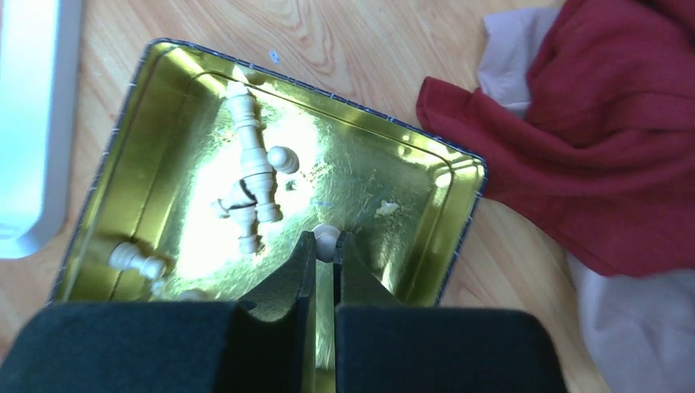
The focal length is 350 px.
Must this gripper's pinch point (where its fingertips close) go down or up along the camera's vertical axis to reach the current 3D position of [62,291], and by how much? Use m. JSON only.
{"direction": "down", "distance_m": 0.028}

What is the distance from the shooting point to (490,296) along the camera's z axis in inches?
8.48

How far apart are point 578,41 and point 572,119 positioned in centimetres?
3.3

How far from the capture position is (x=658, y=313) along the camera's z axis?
0.170 m

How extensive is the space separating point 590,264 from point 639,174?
0.051m

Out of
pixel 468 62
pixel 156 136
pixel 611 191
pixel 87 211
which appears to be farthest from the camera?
pixel 468 62

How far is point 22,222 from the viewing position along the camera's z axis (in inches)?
7.68

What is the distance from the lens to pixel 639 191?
0.479ft

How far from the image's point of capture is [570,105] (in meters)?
0.155

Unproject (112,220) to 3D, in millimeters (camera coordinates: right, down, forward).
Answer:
(-123, 14, 186)

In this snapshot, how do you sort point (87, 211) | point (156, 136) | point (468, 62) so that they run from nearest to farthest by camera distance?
point (87, 211) < point (156, 136) < point (468, 62)

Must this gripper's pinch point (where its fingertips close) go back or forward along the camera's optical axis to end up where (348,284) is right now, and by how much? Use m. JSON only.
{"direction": "back", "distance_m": 0.062}

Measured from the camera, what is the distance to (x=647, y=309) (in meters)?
0.170

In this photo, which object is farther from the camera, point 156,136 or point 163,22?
point 163,22

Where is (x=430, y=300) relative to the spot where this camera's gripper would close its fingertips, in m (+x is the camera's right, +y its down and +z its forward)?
(0.047, 0.030, 0.017)

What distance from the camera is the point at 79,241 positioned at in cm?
16.7

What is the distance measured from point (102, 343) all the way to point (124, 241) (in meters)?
0.203

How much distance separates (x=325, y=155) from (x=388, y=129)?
0.145ft

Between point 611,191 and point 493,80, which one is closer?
point 611,191

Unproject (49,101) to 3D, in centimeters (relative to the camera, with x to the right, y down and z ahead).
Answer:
(-16.8, -5.3, 19.9)

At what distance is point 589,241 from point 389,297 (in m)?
0.133

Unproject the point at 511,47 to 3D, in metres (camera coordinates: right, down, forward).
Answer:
(0.097, -0.086, 0.203)

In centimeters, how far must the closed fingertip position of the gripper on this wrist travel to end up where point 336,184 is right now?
6.8

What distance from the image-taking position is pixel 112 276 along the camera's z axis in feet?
0.666

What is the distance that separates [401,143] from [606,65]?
102 millimetres

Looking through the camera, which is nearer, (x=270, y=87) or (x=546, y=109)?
(x=546, y=109)

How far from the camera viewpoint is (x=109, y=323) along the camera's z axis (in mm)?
32
